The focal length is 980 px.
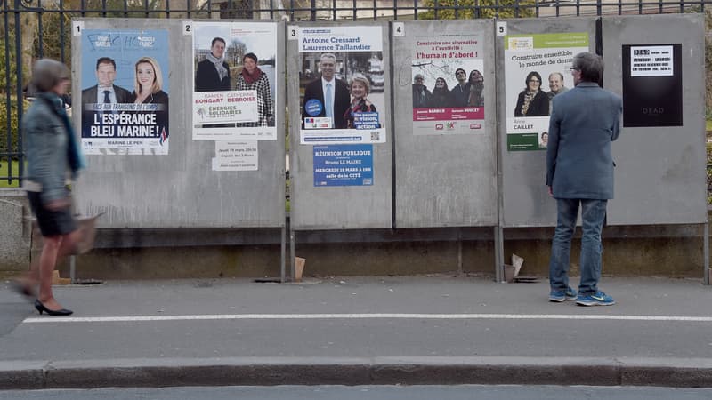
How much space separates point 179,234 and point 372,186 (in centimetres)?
169

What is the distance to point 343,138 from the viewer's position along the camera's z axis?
26.5ft

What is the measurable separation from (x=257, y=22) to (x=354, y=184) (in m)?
1.54

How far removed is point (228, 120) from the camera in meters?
7.97

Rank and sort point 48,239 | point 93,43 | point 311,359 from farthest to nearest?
point 93,43 > point 48,239 > point 311,359

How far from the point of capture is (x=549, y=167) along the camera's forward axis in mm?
7461

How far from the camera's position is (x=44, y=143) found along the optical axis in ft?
21.5

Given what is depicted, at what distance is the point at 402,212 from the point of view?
26.7 feet

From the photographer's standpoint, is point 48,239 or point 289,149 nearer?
point 48,239

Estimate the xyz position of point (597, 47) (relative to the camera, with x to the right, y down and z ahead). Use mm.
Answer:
(2007, -1267, 8156)

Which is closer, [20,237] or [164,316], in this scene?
[164,316]

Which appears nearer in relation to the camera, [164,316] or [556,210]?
[164,316]

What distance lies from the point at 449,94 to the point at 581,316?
7.32ft

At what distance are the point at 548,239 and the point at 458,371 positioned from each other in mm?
3252

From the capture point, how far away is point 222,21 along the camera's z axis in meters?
7.95

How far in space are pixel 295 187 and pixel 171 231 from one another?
1.15 meters

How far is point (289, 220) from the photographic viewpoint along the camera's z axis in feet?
27.1

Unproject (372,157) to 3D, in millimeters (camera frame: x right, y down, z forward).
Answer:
(136, -349, 8109)

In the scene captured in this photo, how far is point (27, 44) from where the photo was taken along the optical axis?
847 inches

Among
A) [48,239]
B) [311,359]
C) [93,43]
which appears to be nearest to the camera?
[311,359]

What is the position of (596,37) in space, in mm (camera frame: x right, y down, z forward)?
(1997, -1347, 8148)

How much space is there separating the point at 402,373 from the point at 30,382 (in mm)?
2077

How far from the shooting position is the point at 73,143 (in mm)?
6727
